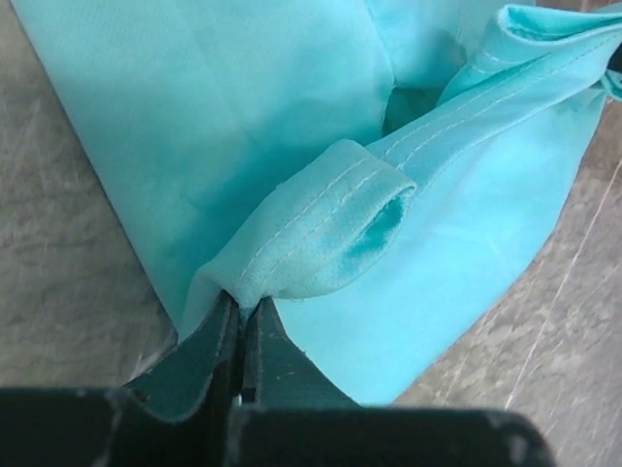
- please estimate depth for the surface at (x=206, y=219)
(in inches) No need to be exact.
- 7 inches.
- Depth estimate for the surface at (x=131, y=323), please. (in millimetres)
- 187 millimetres from the camera.
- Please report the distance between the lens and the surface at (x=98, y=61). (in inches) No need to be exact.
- Depth: 6 inches.
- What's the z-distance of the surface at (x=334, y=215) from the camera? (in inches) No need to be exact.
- Somewhere near 6 inches.
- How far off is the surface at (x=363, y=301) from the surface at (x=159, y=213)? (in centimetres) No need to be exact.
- Somewhere around 11 centimetres.
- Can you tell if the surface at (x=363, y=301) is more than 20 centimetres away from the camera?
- Yep
